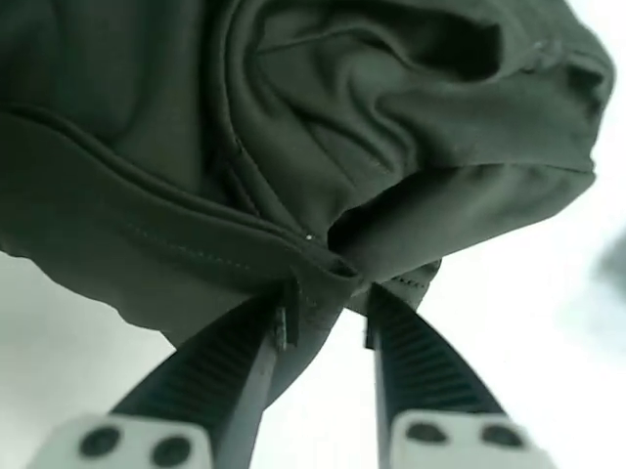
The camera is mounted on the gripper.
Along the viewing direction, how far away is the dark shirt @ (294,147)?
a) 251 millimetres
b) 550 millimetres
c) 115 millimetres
c)
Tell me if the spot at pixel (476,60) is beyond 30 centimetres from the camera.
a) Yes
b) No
b)
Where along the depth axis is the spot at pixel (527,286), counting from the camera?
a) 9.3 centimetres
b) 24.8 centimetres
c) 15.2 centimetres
c)
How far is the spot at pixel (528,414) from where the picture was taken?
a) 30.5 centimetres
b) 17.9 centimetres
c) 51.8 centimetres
b)
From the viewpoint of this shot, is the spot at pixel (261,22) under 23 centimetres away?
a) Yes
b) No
a)
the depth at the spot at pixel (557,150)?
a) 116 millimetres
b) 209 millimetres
a)
